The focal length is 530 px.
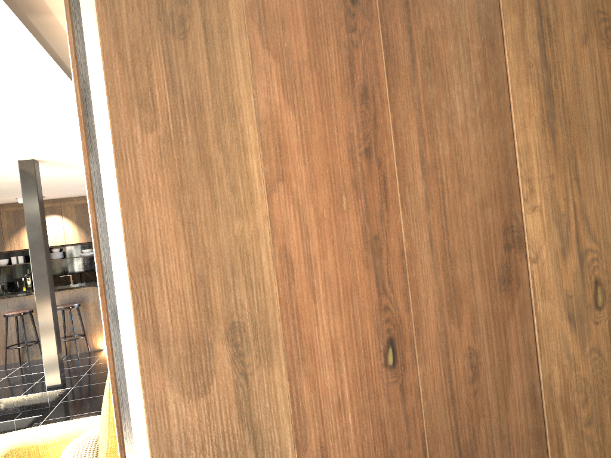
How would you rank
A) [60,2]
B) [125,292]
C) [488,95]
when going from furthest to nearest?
1. [60,2]
2. [488,95]
3. [125,292]

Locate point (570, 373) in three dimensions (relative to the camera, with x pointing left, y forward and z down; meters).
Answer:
(-0.64, 1.27, 0.33)

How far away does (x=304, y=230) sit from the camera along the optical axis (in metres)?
1.15

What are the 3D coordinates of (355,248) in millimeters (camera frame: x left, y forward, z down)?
(-112, 1176, 27)

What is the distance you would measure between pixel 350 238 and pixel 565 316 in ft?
1.87

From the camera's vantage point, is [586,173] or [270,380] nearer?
[270,380]

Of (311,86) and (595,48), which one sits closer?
(311,86)

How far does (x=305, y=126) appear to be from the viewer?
3.79 feet

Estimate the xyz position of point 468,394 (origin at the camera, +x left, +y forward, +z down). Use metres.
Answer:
(-0.38, 1.22, 0.37)

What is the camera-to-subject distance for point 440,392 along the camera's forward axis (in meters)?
1.21

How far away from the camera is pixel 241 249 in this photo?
44.5 inches

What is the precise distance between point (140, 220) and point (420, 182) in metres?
0.62

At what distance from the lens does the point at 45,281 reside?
6.21 meters

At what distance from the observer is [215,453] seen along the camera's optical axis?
112 centimetres

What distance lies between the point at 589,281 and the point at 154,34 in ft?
3.77

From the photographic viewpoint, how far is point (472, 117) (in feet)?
4.03

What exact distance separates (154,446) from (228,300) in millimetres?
334

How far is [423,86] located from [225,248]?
0.58 m

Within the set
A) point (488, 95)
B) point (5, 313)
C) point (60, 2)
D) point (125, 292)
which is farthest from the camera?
point (5, 313)

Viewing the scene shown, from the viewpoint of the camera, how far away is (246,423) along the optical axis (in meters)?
1.13

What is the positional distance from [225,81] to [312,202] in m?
0.32

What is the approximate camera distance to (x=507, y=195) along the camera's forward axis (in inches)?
49.0

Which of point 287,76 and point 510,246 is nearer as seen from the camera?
point 287,76
